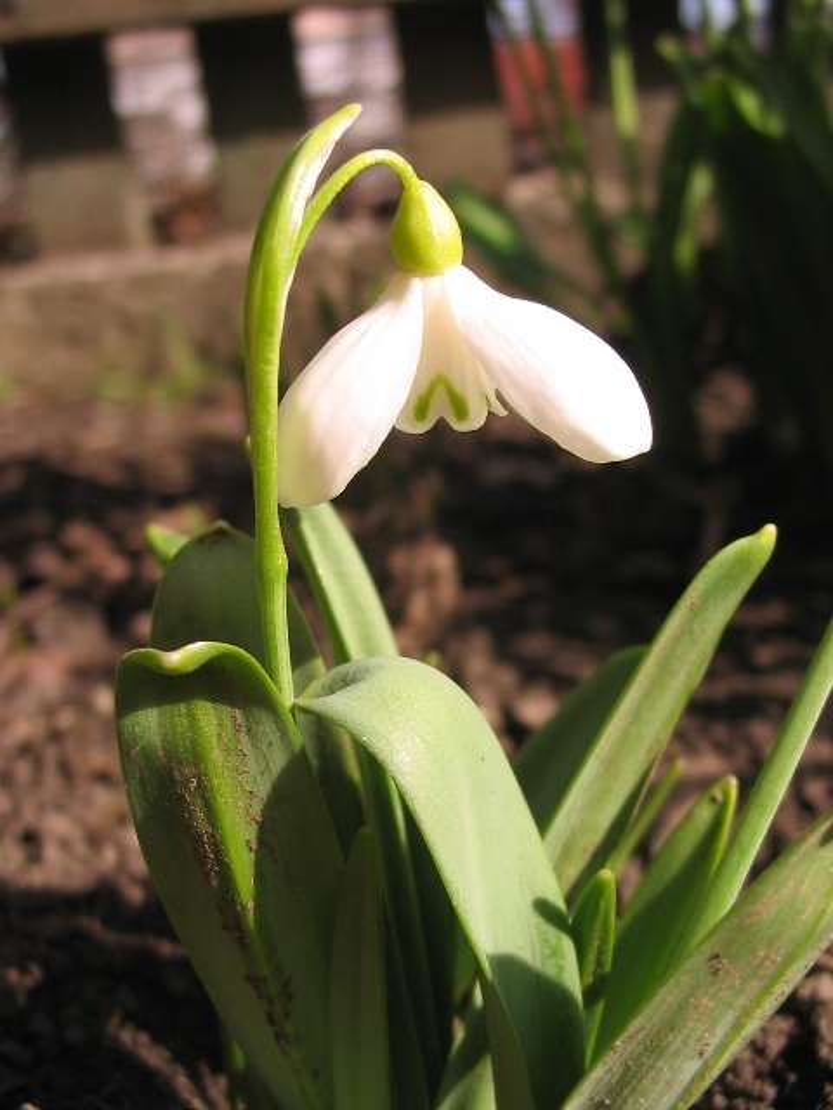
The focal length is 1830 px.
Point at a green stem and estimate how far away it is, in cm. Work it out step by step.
Position in the image: (268, 351)
Edge pixels: (283, 699), (320, 127)
Size in the image = √((320 − 283)² + (699 − 127)²) = 573 px
True size ≈ 5.8 cm
Distance = focal length × true size ÷ size in the image = 1830 × 5.8 ÷ 573 = 18.5 cm
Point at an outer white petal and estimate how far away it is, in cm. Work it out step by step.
Position in the image: (349, 398)
Edge pixels: (287, 505), (417, 278)
Size in the image = √((417 − 287)² + (505 − 278)²) = 262 px
True size ≈ 2.6 cm
Distance = focal length × true size ÷ size in the image = 1830 × 2.6 ÷ 262 = 18.2 cm
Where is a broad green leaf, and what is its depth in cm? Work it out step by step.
Position in the image: (382, 796)
Edge pixels: (320, 505), (434, 1077)
Size in the image = √((434 − 320)² + (1077 − 505)²) = 583 px
True size ≈ 7.1 cm
Distance = focal length × true size ÷ size in the image = 1830 × 7.1 ÷ 583 = 22.3 cm
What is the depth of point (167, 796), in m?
0.190
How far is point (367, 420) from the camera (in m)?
0.183
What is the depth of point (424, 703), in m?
0.187
